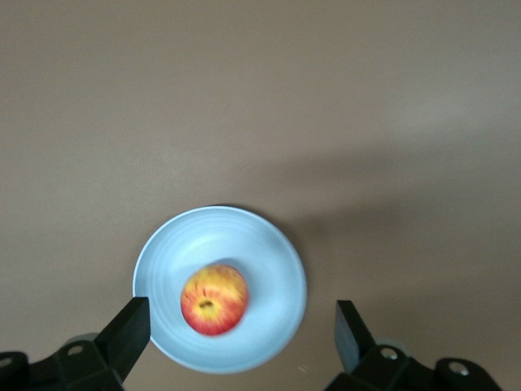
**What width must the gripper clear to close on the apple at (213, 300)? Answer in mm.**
Best guess: 70 mm.

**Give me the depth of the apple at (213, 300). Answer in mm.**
I'd say 324 mm.

